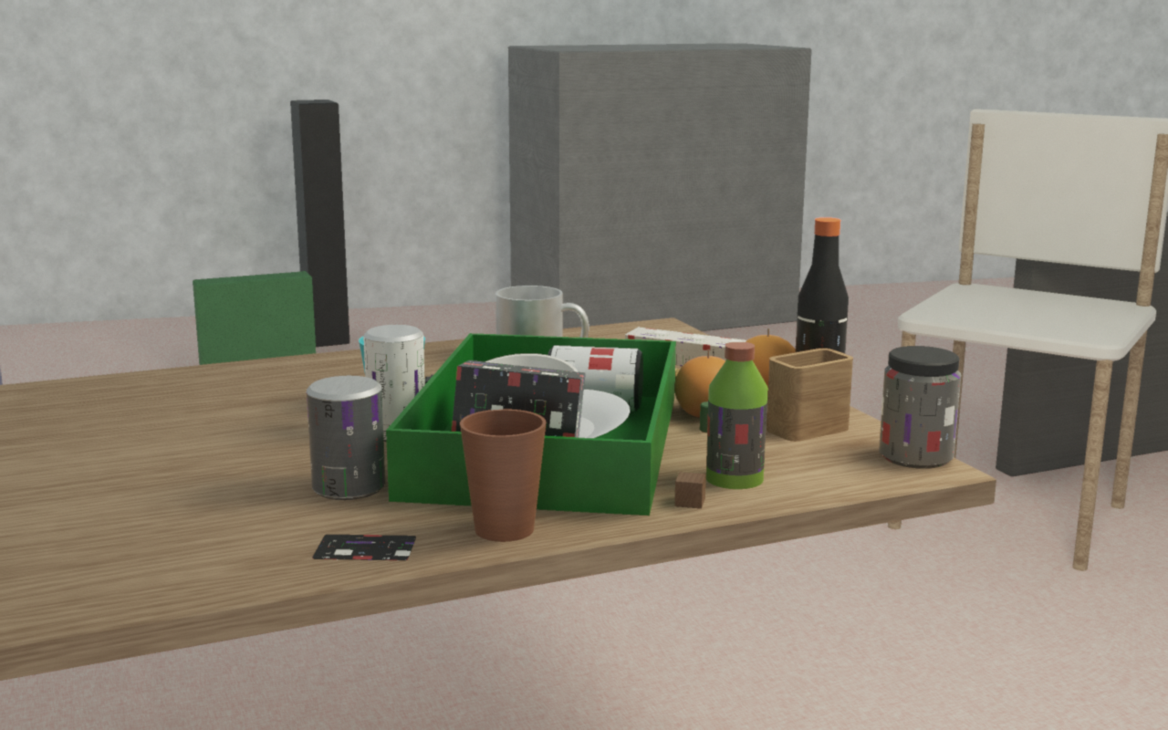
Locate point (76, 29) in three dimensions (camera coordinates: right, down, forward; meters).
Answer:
(-1.649, -1.089, 4.191)

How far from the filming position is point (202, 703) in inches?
81.10

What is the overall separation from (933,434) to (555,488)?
1.355ft

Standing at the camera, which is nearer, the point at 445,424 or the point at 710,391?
the point at 710,391

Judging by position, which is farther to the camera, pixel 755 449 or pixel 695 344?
pixel 695 344

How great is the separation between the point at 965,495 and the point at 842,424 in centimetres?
19.0

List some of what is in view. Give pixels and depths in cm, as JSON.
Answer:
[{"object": "bin", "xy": [808, 394], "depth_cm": 145.2}, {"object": "cup", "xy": [503, 471], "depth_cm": 116.3}]

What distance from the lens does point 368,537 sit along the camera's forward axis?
1.196 m

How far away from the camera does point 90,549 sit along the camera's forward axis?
3.837ft

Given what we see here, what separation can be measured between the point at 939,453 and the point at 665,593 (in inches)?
45.14

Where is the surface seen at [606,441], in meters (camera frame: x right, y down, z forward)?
(0.021, 0.073, 1.236)

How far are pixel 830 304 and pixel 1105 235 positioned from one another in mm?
1490

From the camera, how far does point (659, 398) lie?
1366 millimetres

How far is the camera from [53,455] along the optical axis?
1.406 metres

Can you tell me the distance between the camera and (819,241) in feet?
4.989

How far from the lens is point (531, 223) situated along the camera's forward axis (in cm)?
427.1

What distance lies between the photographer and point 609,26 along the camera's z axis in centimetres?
457.1

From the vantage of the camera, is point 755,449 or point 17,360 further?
point 17,360
